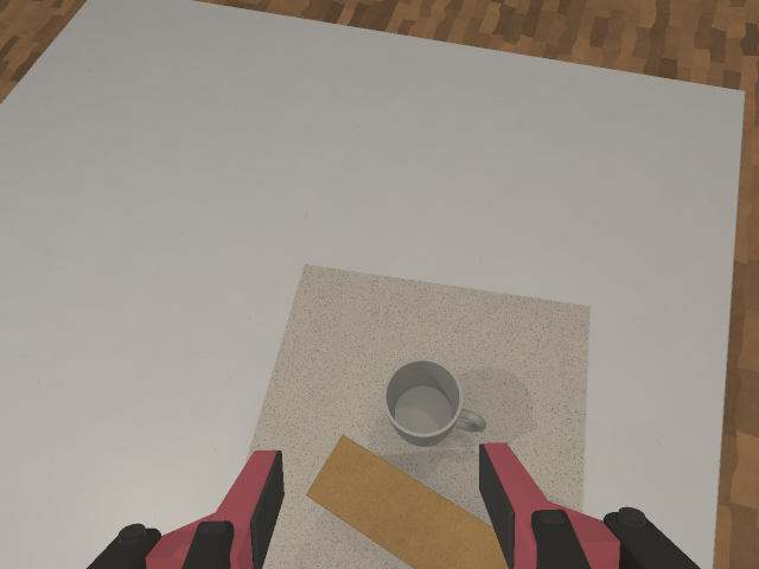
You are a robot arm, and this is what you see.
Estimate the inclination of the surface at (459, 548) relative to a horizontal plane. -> 0 deg.
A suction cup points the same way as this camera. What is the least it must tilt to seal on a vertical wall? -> 63 deg.
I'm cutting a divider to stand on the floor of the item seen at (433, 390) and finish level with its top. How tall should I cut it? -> 0.08 meters.
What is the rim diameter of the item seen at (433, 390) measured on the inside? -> 0.07 meters.
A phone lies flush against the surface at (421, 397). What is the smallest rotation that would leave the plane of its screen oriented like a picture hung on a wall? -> 90 deg.
